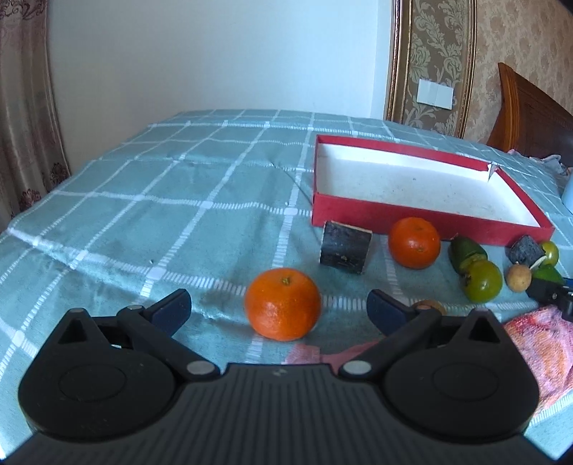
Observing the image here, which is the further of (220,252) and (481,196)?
(481,196)

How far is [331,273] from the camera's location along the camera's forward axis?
19.1 cm

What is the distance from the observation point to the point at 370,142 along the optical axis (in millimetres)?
359

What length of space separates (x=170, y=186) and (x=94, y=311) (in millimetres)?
186

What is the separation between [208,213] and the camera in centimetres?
25.6

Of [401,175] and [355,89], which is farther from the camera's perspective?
[355,89]

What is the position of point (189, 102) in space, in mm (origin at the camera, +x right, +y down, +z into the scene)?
(-298, -413, 788)

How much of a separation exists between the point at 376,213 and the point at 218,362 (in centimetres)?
16.7

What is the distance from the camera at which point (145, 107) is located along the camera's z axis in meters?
0.768

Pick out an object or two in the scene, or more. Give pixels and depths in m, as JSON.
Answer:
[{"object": "dark chunk", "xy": [346, 246], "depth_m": 0.178}, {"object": "orange", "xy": [283, 304], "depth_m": 0.131}, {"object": "tray", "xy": [423, 213], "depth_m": 0.206}]

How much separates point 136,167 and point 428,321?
392mm

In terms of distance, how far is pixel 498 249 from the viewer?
0.213 meters

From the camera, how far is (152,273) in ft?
0.602

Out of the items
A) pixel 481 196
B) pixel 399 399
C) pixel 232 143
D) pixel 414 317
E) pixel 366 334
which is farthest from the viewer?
pixel 232 143

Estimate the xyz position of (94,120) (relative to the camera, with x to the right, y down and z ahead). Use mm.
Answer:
(-675, -389, 749)

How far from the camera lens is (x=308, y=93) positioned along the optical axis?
81.8 centimetres

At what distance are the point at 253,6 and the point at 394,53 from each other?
471 mm

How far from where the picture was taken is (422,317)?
84 millimetres
